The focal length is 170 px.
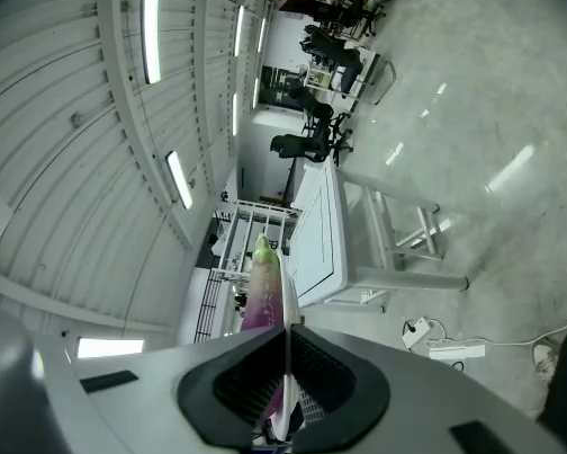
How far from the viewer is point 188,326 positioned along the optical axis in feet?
9.458

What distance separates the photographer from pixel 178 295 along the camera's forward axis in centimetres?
299.2

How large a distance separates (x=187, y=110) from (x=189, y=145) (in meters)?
0.593

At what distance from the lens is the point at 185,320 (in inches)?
115.62

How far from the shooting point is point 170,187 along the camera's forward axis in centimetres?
242.0

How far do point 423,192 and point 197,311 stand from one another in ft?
13.085

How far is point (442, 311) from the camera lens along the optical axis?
25.33 inches

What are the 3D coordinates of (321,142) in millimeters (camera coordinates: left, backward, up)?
(-602, -2628, 1383)

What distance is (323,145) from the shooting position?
103.47 inches

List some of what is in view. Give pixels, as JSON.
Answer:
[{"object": "plate", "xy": [287, 294]}, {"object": "eggplant", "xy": [261, 294]}]

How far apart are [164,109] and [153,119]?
24.3 cm

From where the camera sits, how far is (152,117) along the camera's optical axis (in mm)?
1588

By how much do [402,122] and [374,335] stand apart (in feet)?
6.144

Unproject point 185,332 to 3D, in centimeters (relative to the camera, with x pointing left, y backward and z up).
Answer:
(200.9, -279.0, -208.4)

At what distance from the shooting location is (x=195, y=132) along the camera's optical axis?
8.517 ft
